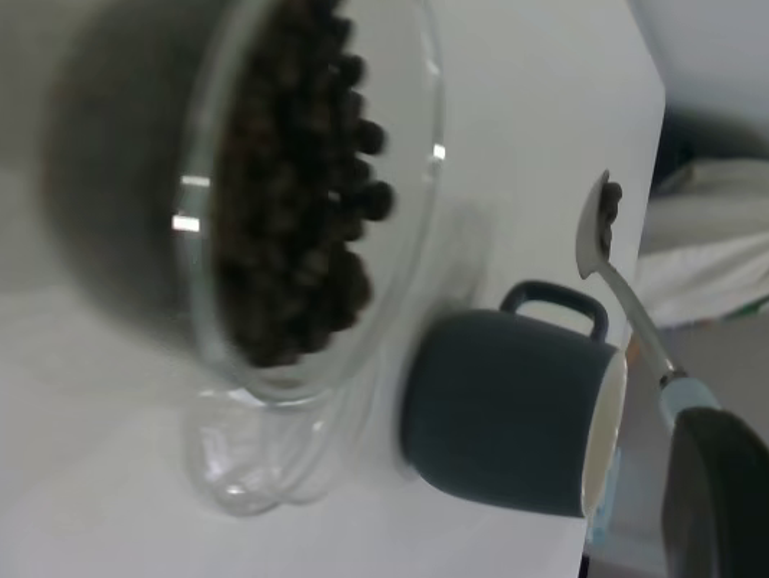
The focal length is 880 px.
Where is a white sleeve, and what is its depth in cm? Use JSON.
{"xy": [745, 234], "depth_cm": 110.5}
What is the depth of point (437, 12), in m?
0.38
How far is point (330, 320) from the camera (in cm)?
17.4
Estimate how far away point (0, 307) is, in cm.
20.0
